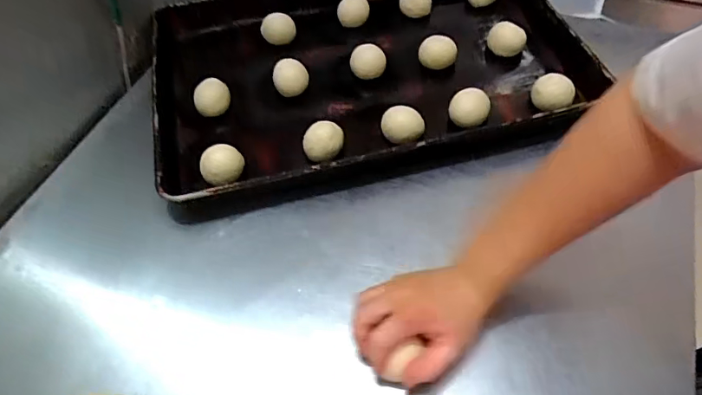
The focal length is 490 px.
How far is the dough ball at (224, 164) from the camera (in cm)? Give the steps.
Opposite edges: (199, 164), (245, 164)
True span ~ 5.9 cm
Span in the image = 245 - 199 = 46 px
Distance = focal length * true span / span in the image = 490 * 5.9 / 46 = 62.8 cm
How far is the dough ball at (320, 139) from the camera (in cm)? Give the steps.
Opposite edges: (323, 120), (323, 162)
True span ~ 5.5 cm
Span in the image = 162 - 120 = 42 px
Distance = focal length * true span / span in the image = 490 * 5.5 / 42 = 64.2 cm
